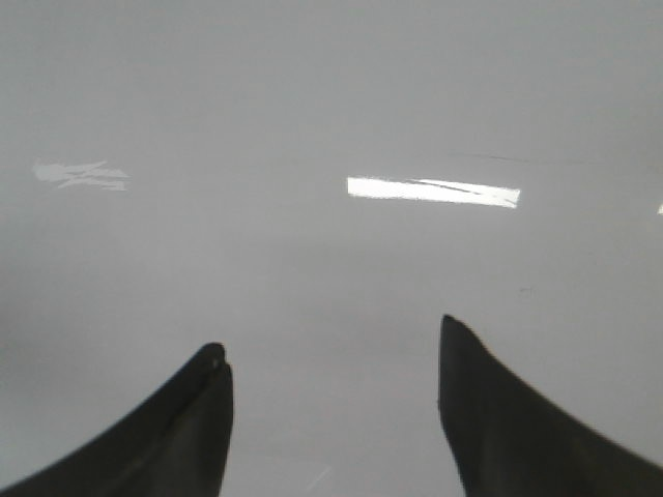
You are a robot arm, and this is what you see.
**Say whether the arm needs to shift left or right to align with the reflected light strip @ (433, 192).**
right

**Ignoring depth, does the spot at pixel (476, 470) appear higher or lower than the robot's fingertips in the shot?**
lower

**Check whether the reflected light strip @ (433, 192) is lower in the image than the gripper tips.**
no

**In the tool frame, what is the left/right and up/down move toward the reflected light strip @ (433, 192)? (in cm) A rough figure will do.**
8 to the right; 3 down

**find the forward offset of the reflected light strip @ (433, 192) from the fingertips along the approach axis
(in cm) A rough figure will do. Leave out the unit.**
28

